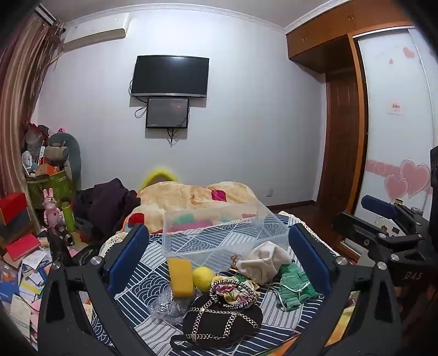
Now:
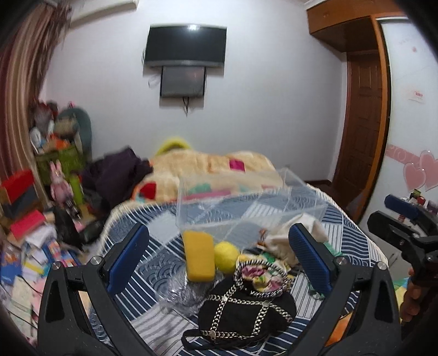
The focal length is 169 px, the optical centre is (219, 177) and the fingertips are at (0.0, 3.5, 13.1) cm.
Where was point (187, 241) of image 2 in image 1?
[171, 265]
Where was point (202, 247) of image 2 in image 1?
[183, 270]
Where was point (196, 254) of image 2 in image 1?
[178, 275]
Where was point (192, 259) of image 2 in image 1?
[175, 279]
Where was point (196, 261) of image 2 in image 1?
[178, 281]
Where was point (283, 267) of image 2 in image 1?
[251, 285]
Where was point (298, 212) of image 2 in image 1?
[267, 239]
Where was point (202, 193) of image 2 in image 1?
[186, 223]
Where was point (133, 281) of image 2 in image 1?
[129, 298]
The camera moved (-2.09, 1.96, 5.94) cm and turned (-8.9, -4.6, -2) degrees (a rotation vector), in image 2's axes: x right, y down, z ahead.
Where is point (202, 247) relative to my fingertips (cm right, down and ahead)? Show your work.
Same point in image 1: (183, 270)
Lens distortion: too large to triangulate
Depth ~ 19.3 cm
Right of the camera ~ -2.0 cm
Down from the camera ~ 8.6 cm
Offset = (right, down, depth) - fingertips = (-2.0, 8.6, 19.3) - (0.0, 3.5, 13.1) = (-2.0, 5.1, 6.2) cm
If I closed now, would that point be between the fingertips? no
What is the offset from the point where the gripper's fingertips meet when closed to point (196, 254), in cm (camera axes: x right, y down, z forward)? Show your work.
Same point in image 1: (178, 275)
Lens distortion: too large to triangulate
Depth ~ 18.4 cm
Right of the camera ~ -2.7 cm
Down from the camera ~ 9.2 cm
Offset = (right, down, depth) - fingertips = (-2.7, 9.2, 18.4) - (0.0, 3.5, 13.1) = (-2.7, 5.7, 5.3) cm
If I closed now, would that point be between the fingertips? no
